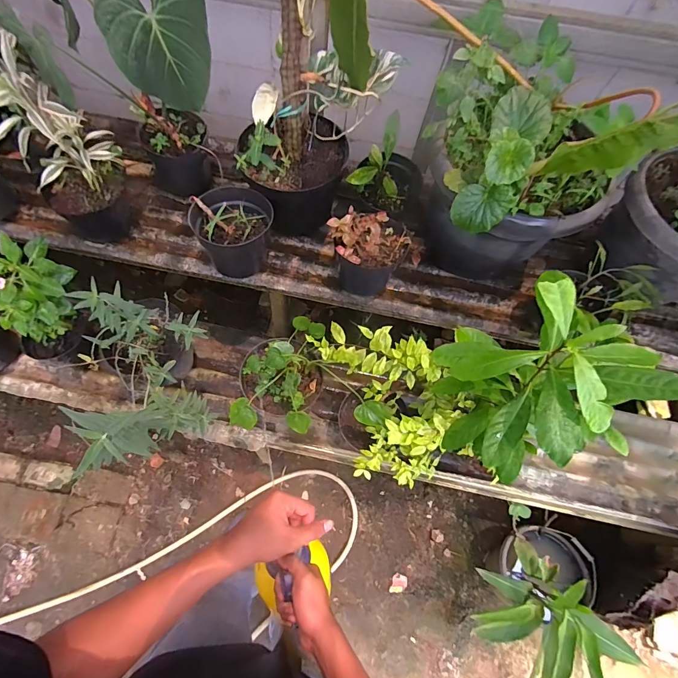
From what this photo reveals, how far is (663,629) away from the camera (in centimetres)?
136.6

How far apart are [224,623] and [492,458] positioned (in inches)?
22.49

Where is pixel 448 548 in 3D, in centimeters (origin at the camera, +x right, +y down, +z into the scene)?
(40.9, 79.6, 136.7)

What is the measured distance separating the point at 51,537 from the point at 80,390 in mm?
644

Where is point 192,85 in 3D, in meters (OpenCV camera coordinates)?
(-0.309, -0.525, 0.778)

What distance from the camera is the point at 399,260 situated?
0.88 meters

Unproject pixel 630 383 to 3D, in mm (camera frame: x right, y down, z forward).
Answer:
(397, 63, 528)

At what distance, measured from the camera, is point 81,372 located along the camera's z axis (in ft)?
3.52

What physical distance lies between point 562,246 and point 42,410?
81.49 inches

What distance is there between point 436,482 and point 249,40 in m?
1.78

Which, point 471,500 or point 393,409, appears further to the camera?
point 471,500

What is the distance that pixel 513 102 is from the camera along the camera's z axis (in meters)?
0.68

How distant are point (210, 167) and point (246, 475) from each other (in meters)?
1.10

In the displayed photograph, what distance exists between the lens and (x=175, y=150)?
38.06 inches

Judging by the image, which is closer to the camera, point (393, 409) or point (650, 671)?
point (393, 409)

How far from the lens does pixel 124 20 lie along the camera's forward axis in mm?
677

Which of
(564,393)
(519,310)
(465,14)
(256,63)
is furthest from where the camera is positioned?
(256,63)

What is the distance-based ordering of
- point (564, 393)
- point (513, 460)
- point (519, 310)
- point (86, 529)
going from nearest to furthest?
point (564, 393), point (513, 460), point (519, 310), point (86, 529)

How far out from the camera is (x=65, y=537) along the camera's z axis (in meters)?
1.23

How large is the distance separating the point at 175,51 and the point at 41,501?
1.53 metres

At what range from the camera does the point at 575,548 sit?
1238mm

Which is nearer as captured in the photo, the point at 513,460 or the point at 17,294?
the point at 513,460

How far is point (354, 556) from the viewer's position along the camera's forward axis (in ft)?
4.39
